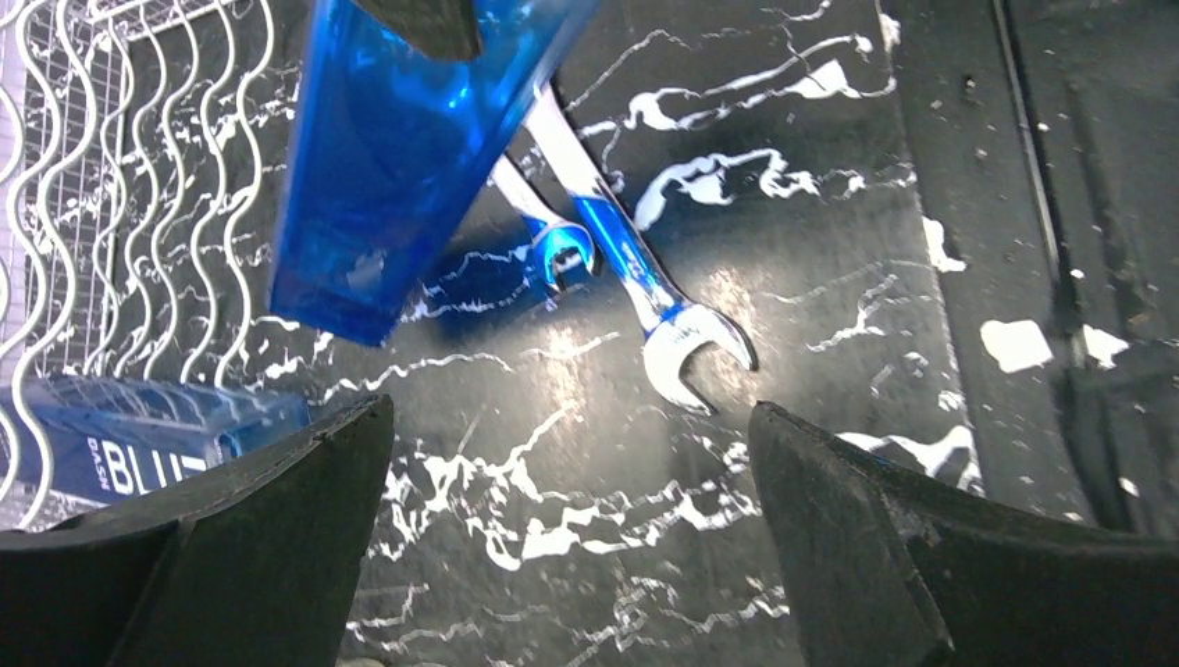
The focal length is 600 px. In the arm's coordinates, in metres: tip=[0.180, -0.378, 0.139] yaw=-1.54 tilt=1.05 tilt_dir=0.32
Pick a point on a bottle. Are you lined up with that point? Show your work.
Bottle: at (406, 121)
Spot straight below the gripper: (697, 406)
Offset right in the picture ≈ -0.049 m
Offset up in the picture ≈ 0.082 m
Picture right, in the arm's axes = (cos(yaw), sin(yaw)) = (cos(-1.54), sin(-1.54)) = (0.031, -1.000)
Picture up, in the arm's axes = (-sin(yaw), cos(yaw)) = (1.000, 0.031)
Move = offset right * picture right + offset up * picture up = -0.049 * (0.031, -1.000) + 0.082 * (1.000, 0.031) = (0.080, 0.052) m
Target = tip + move = (0.180, -0.378) + (0.080, 0.052) = (0.260, -0.326) m
Distance to move = sqrt(0.080^2 + 0.052^2) = 0.095 m
Lined up (within 0.02 m)? 0.095 >= 0.02, so no
